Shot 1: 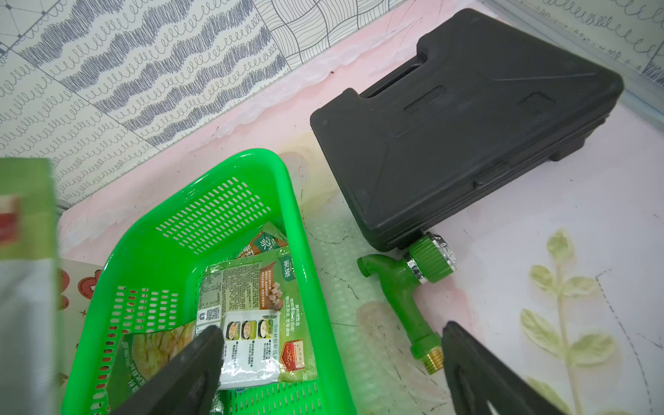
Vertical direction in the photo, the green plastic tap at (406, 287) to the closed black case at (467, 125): up.
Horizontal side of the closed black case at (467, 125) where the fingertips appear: left
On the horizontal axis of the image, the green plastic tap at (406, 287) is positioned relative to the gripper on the right.
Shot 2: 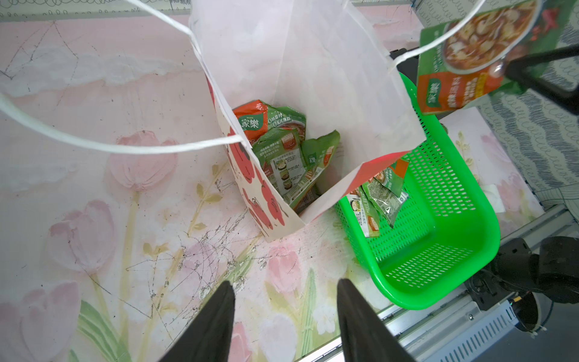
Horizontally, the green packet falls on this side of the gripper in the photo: right
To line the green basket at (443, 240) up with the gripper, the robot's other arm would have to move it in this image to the left.
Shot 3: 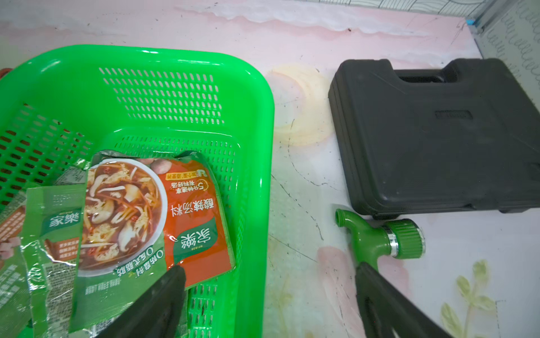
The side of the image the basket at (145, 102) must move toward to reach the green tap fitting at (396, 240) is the right.
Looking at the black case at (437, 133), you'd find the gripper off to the left in this shot.
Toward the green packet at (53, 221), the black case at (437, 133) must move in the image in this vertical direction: down.
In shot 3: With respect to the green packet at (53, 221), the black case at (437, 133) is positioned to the right in the frame.
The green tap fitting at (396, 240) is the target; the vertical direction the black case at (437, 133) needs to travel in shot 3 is down.
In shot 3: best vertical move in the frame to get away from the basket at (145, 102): down
